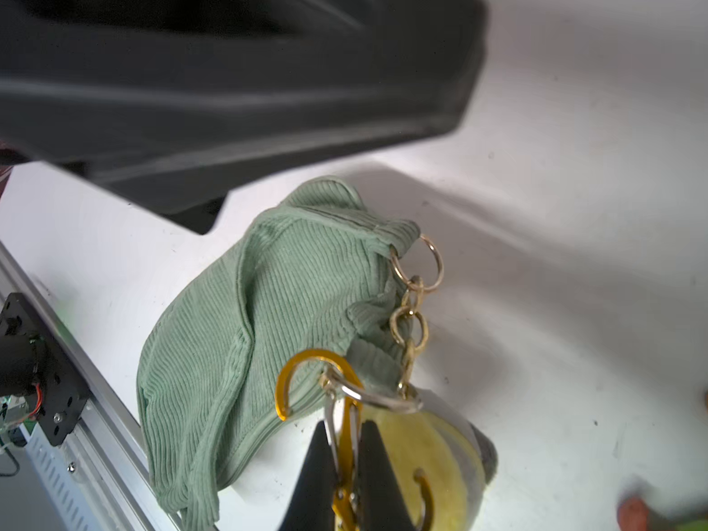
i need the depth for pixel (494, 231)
19.5 centimeters
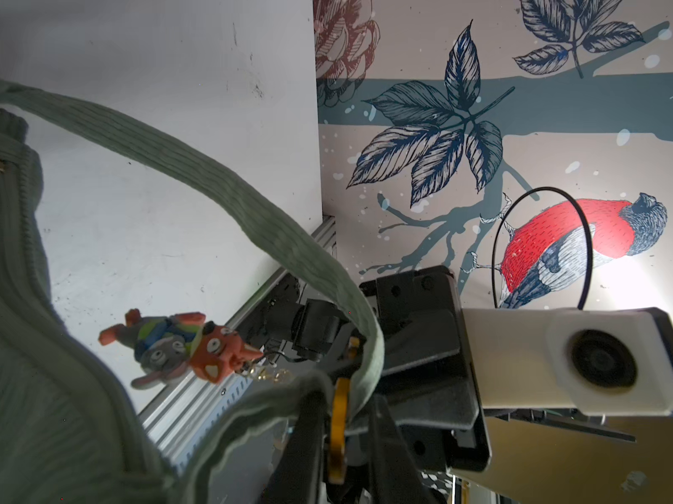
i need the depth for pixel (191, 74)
30.2 centimeters
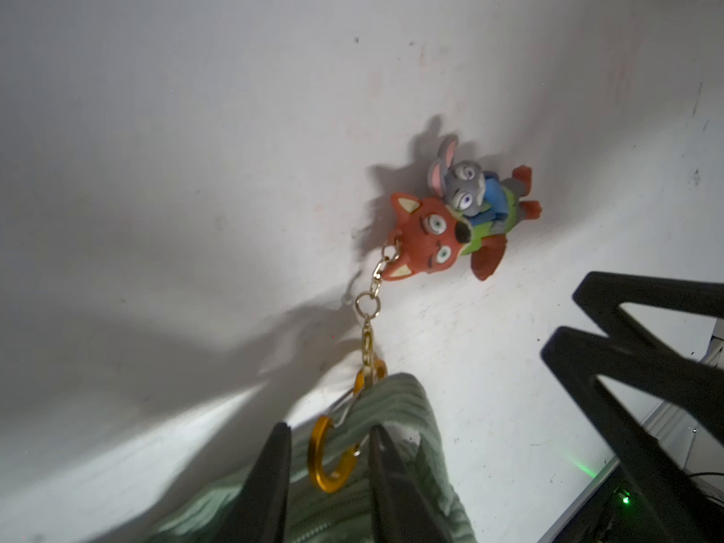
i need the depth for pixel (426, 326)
14.2 centimeters
